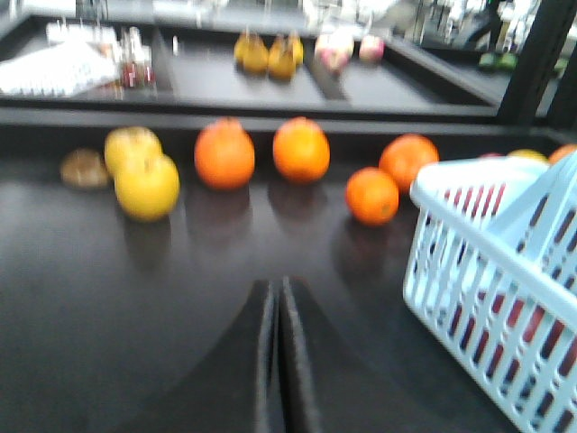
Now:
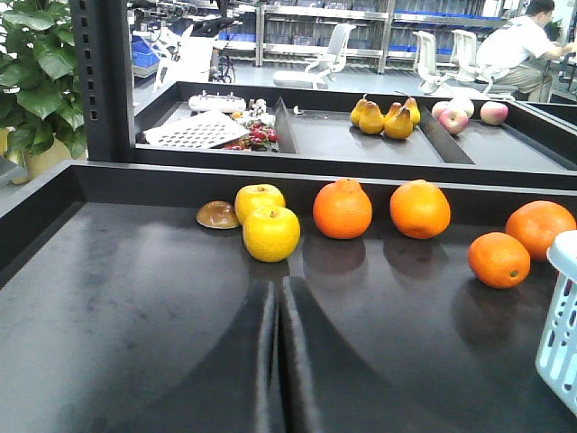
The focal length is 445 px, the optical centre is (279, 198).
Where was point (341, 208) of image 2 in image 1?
[223, 156]
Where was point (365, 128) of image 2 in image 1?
[249, 66]
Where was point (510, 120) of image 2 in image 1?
[387, 56]
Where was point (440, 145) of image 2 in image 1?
[322, 83]
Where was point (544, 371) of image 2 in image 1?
[409, 300]
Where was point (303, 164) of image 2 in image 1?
[182, 106]
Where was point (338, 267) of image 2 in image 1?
[222, 217]
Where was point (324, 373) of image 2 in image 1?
on the gripper
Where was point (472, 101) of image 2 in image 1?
[353, 39]
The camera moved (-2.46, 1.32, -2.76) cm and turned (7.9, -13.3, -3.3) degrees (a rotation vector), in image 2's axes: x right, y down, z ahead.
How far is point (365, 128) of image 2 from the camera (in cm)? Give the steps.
Match in image 1: (249, 66)
Lens distortion: small
Without the rotation = (249, 66) rotated by (-7.9, 13.3, 3.3) degrees = (358, 131)
Shift in x = 358 − 365 = -7 px, too small to triangulate
Estimated depth ≈ 129.2 cm
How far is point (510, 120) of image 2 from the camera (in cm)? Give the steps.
Match in image 1: (387, 56)
Lens distortion: small
Without the rotation = (387, 56) rotated by (-7.9, 13.3, 3.3) degrees = (506, 122)
Shift in x = 506 − 510 = -4 px, too small to triangulate
Estimated depth ≈ 147.4 cm
